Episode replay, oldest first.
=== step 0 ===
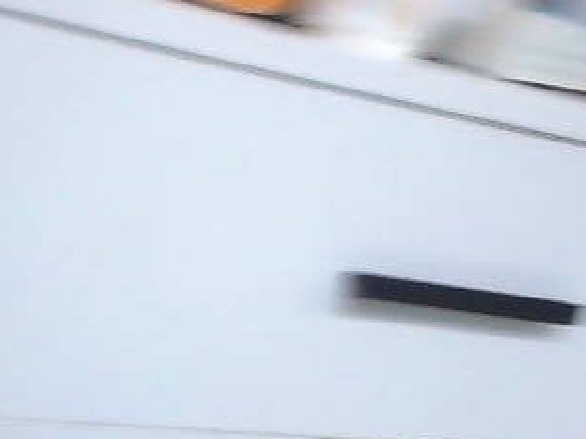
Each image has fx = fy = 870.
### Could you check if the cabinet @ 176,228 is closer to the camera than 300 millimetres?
no

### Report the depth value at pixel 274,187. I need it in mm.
441

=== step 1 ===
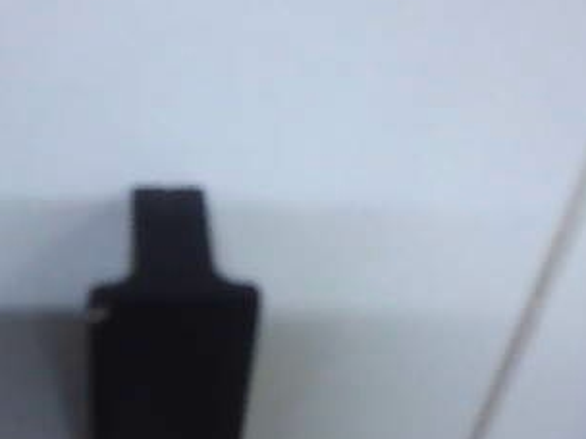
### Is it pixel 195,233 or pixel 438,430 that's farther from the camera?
pixel 438,430

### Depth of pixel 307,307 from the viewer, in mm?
95

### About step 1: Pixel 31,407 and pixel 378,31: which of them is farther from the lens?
pixel 31,407

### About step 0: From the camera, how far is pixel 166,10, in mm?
396

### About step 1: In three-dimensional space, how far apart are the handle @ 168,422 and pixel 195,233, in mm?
18

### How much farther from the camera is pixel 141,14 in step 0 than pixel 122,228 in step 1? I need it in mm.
305

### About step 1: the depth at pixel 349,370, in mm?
102

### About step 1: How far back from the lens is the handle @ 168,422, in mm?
80

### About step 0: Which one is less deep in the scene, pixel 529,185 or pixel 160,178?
pixel 160,178

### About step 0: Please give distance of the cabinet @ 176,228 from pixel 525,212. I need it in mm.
202

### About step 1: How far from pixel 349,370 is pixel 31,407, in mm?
37

